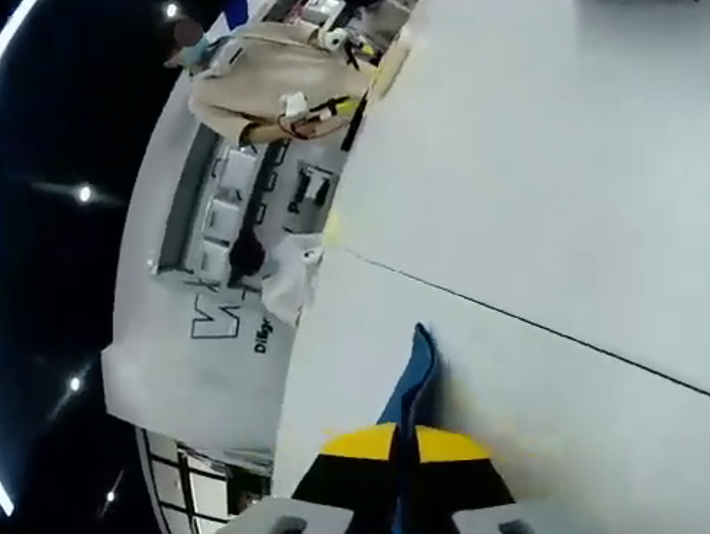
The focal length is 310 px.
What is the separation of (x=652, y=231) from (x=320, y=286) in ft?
2.183

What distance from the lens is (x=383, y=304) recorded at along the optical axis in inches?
9.74

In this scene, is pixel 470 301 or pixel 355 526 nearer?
pixel 355 526

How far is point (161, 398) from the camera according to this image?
2.378 meters

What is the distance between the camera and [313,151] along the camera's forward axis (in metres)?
2.194

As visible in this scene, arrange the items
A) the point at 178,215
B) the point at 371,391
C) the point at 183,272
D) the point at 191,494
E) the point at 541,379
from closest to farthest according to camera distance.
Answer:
the point at 541,379
the point at 371,391
the point at 178,215
the point at 183,272
the point at 191,494

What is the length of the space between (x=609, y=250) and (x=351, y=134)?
3.447 feet

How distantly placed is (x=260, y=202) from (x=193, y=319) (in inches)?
48.25

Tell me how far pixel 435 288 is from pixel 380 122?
472 millimetres

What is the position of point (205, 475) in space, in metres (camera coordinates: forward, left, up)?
(3.106, 2.173, -2.733)

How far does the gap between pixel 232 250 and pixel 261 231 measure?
102.4 centimetres

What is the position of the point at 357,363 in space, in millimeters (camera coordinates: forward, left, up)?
(276, -1, -90)

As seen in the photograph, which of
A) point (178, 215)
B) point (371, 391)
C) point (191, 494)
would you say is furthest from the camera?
point (191, 494)

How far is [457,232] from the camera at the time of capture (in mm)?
159

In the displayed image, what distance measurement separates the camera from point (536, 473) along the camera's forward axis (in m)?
0.066

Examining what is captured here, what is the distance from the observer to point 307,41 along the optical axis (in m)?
0.941

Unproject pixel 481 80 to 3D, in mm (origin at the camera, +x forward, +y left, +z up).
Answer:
(172, -83, 133)

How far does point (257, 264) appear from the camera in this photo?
1.611m

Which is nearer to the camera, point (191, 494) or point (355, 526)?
point (355, 526)

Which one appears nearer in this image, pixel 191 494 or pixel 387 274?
pixel 387 274

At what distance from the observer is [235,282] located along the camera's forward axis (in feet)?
7.558

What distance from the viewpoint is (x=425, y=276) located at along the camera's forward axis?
0.185 meters

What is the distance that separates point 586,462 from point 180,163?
9.961 feet
